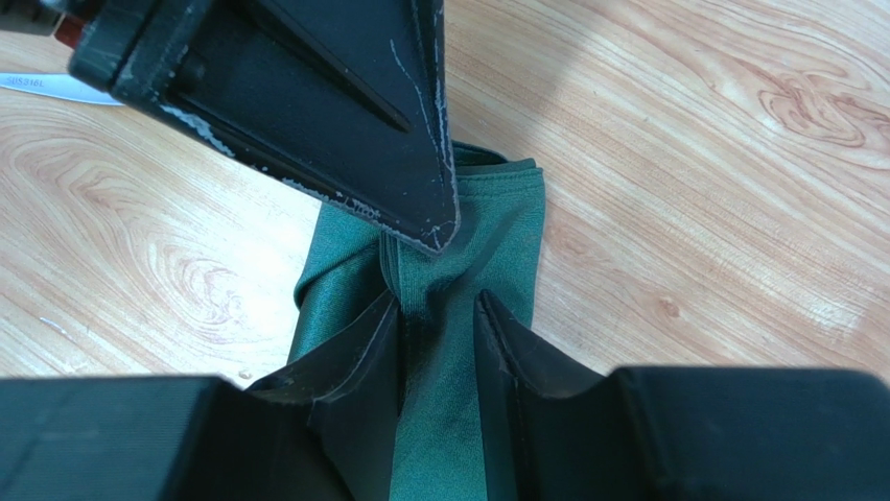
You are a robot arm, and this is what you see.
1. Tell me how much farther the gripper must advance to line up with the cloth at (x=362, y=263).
2.1 centimeters
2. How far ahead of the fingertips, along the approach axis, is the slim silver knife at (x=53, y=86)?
9.3 centimeters
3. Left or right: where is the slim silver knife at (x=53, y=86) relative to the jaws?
left
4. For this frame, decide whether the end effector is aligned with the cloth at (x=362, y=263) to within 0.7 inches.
nope
